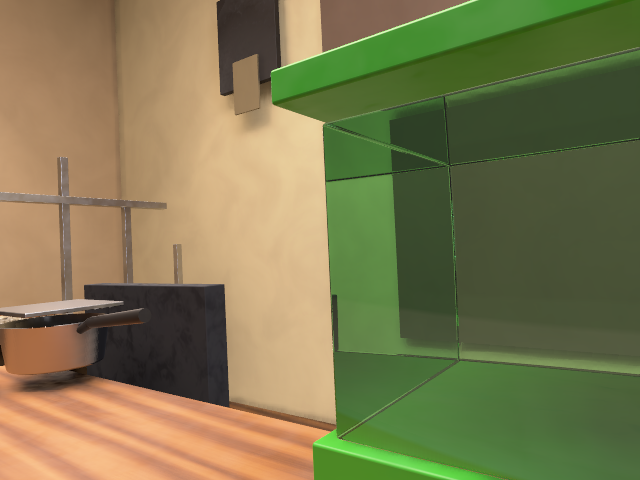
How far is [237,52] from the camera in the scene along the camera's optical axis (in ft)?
8.15

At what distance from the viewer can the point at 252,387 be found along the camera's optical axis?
2572 mm

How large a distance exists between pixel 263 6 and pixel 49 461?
92.66 inches

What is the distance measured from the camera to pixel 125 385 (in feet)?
2.62

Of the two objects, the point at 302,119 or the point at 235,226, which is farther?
the point at 235,226

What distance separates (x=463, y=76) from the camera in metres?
0.23

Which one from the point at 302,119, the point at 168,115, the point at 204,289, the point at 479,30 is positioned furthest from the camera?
the point at 168,115

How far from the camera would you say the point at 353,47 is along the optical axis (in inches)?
9.02

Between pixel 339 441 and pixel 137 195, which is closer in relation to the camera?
pixel 339 441

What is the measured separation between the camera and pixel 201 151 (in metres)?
2.80

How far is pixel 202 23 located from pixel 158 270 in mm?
1569

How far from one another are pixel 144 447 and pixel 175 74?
9.263 feet

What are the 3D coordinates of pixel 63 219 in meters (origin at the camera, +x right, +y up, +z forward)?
(-1.028, 0.082, 1.860)

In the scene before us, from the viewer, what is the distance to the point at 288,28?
2397mm

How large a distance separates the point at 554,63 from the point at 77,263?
330.0cm

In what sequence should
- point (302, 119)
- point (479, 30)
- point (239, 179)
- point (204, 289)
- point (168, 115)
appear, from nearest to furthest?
point (479, 30), point (204, 289), point (302, 119), point (239, 179), point (168, 115)

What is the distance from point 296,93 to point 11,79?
3.24 m

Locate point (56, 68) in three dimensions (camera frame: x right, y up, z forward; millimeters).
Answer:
(-1699, 1106, 2992)

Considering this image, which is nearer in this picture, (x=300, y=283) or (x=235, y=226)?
(x=300, y=283)

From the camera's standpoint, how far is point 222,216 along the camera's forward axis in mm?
2701

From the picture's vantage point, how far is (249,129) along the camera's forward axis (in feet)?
8.42

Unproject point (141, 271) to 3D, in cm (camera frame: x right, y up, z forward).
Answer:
(-122.3, -21.6, 317.9)

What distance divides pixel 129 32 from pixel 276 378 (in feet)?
8.40
